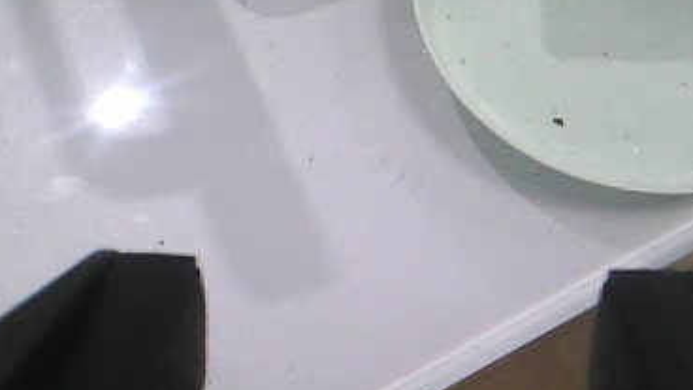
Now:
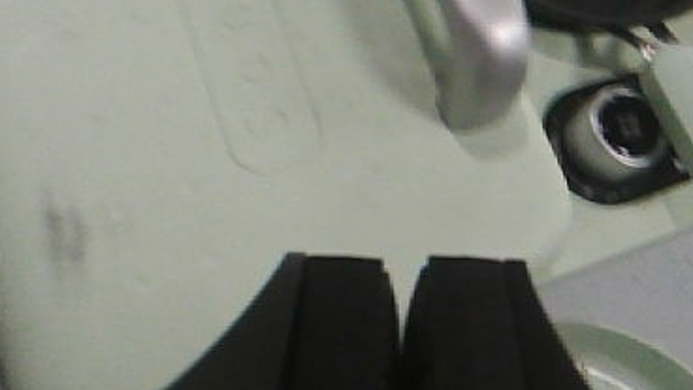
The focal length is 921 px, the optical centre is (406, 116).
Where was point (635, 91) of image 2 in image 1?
out of view
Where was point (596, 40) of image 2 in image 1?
out of view
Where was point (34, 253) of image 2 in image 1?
out of view
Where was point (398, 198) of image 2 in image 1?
out of view
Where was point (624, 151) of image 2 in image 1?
out of view
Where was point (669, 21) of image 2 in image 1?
out of view
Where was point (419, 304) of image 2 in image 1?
on the gripper
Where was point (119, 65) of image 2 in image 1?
out of view
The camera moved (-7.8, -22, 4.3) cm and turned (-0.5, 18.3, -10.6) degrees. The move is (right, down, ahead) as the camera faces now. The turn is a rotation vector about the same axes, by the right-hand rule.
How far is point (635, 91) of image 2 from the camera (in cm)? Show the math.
Match in image 1: out of view, so can't triangulate
Depth by eye ≈ 35.2 cm
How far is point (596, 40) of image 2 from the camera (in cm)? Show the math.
Match in image 1: out of view, so can't triangulate
Depth by eye ≈ 37.5 cm
